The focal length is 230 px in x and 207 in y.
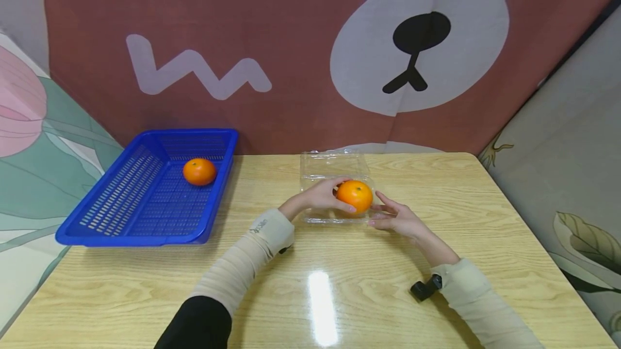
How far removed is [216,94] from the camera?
51.2 centimetres

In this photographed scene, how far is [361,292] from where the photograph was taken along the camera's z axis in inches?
16.34

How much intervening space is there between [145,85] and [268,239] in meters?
0.47

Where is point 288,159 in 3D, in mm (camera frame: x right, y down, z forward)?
(-59, -49, 672)

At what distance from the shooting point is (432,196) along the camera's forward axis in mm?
565

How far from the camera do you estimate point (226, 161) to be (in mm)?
527

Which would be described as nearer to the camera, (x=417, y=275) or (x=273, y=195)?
(x=417, y=275)

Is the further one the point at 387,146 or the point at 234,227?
the point at 387,146

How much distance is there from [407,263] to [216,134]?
22.20 inches

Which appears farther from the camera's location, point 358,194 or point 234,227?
point 234,227

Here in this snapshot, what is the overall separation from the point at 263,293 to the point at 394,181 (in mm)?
421

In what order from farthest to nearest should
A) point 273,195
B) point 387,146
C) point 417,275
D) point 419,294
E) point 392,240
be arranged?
1. point 387,146
2. point 273,195
3. point 392,240
4. point 417,275
5. point 419,294

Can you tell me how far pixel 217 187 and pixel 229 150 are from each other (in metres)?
0.12

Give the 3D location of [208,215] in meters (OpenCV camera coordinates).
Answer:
(-0.184, 0.083, 0.422)

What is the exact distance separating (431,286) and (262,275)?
306 millimetres

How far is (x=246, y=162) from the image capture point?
0.67 m

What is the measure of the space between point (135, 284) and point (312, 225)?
36.8 centimetres

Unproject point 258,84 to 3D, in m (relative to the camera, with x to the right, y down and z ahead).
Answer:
(-0.107, -0.215, 0.493)

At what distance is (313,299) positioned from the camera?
16.11 inches

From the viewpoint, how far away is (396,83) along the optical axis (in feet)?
1.63

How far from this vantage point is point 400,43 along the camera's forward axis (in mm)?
430

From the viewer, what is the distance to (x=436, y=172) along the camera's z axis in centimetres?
61.8

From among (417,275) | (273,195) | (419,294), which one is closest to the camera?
(419,294)
